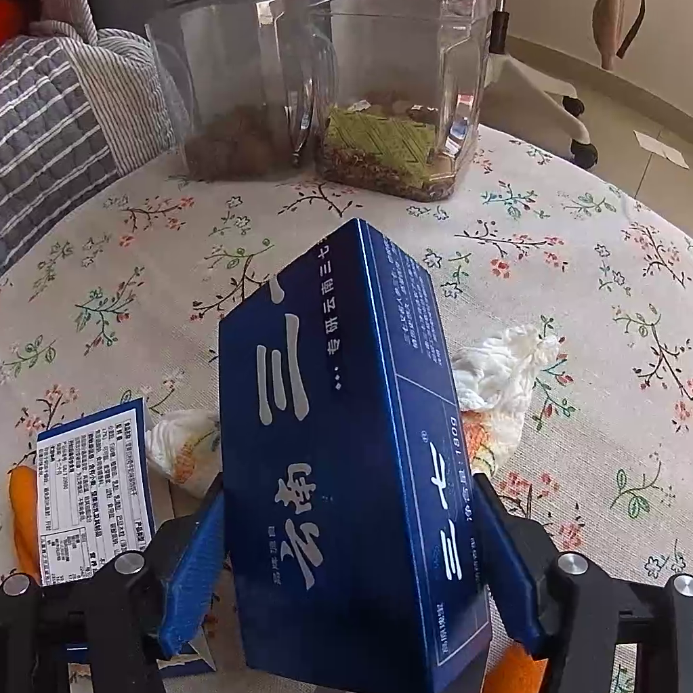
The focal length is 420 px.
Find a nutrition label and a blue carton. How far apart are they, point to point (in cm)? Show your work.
Nutrition label: pixel (92, 474), depth: about 13.1 cm
Blue carton: pixel (352, 544), depth: about 7.9 cm
Offset across the image: about 9.7 cm
Depth offset = 13.1 - 7.9 = 5.2 cm
Total distance = sqrt(offset across the image^2 + depth offset^2) = sqrt(9.7^2 + 5.2^2) = 11.0 cm
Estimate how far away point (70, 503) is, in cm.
12.5
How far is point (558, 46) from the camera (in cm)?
100.6
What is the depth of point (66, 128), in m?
0.203
